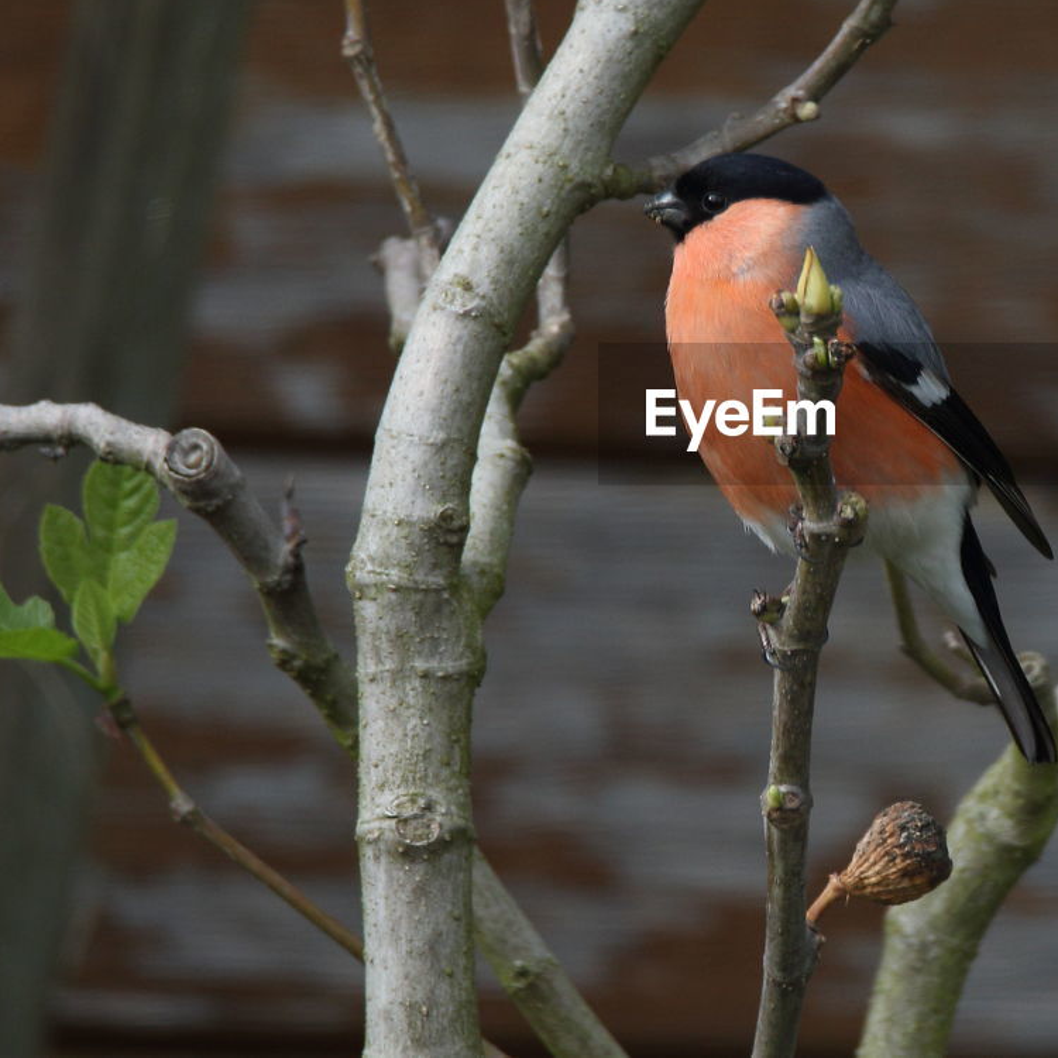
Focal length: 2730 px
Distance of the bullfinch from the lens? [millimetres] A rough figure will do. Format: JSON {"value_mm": 625}
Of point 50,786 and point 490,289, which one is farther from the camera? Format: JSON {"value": "point 50,786"}
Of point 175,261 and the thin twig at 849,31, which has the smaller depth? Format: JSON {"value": "thin twig at 849,31"}
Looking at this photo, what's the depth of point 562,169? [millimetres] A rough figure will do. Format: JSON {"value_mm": 488}
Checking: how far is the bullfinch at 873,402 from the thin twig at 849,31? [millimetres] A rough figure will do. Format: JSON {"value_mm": 110}
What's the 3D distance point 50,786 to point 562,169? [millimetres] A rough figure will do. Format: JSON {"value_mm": 335}
